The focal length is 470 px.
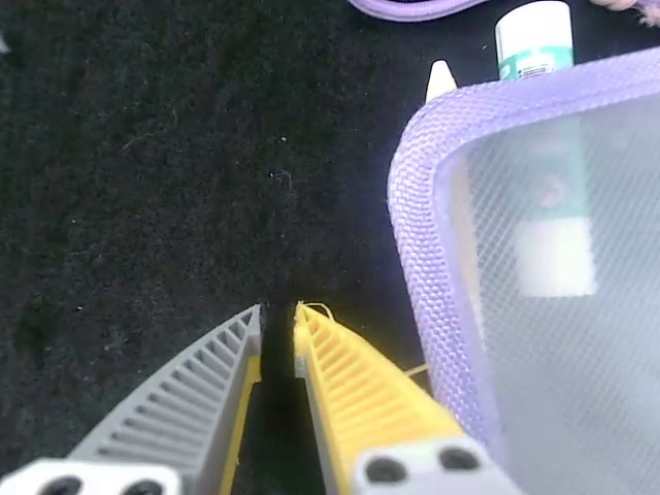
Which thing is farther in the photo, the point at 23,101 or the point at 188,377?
the point at 23,101

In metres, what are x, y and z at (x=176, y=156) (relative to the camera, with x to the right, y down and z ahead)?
(-0.047, -0.028, 0.154)

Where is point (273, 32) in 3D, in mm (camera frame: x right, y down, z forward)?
(-15, -70, 158)

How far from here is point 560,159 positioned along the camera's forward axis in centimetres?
14.7

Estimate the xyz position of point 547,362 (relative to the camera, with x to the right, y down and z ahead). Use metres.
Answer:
(0.073, 0.039, 0.150)

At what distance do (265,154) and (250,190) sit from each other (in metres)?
0.013

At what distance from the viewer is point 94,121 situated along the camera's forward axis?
0.505ft

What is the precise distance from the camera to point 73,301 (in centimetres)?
15.1

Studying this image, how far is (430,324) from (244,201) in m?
0.070

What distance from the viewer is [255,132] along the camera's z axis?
155 mm

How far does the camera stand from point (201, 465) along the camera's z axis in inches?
3.12

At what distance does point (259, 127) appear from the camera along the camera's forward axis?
15.6cm

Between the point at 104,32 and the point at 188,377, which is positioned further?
the point at 104,32

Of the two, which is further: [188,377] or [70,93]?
[70,93]

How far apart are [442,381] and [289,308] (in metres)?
0.052

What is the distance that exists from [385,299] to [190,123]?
87 millimetres

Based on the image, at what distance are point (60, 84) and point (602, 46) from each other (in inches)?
7.01

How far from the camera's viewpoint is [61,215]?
152 millimetres

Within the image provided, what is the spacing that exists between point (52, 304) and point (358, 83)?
123mm

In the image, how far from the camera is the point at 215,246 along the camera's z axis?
0.503ft

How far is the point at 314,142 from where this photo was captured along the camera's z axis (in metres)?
0.156
